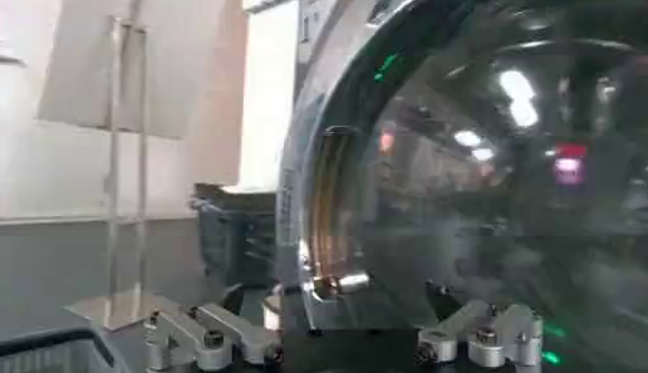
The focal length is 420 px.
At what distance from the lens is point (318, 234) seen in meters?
0.487

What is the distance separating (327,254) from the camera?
0.491m

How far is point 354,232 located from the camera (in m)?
0.502

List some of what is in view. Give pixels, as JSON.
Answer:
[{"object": "dryer door", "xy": [515, 168]}]

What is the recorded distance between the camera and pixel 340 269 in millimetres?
494

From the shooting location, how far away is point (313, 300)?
472 mm
